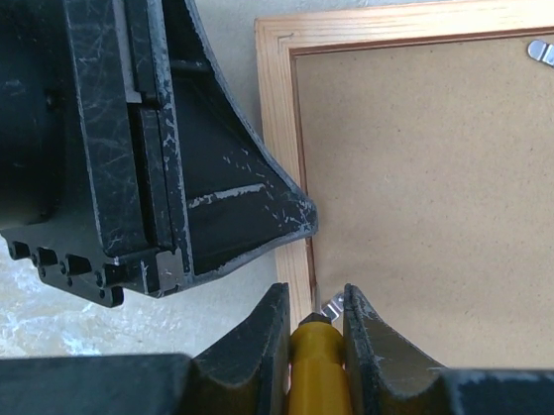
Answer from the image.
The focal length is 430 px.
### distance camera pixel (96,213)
0.101m.

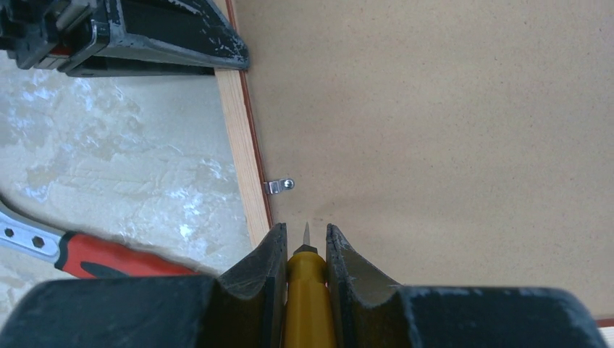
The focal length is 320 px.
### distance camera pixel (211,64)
0.160m.

